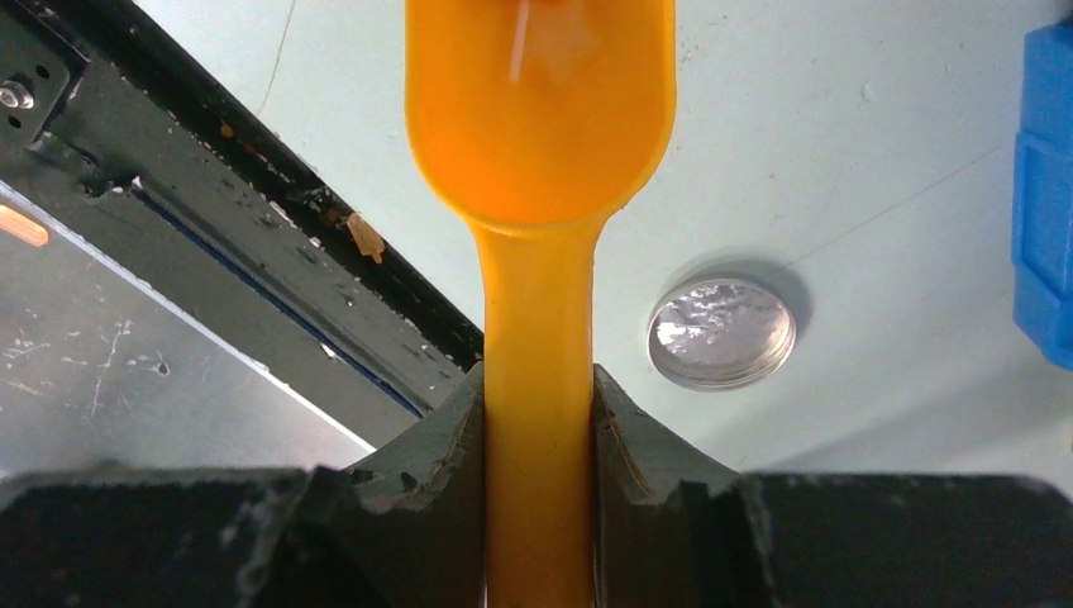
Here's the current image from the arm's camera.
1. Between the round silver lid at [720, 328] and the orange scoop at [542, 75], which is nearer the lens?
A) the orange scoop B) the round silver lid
A
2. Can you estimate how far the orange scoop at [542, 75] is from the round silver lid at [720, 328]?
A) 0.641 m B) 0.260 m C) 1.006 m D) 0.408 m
B
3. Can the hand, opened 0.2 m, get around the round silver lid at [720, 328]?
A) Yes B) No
A
